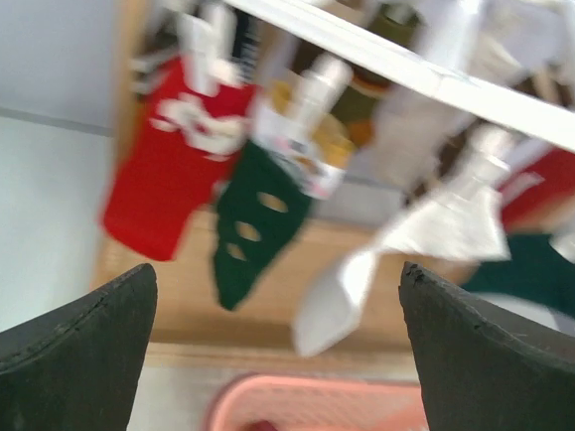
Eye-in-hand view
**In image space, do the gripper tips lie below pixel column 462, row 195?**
yes

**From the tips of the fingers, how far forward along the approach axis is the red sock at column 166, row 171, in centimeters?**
15.3

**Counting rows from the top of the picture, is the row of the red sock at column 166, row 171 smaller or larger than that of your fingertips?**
smaller

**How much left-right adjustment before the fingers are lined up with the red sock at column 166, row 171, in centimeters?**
left 8.5

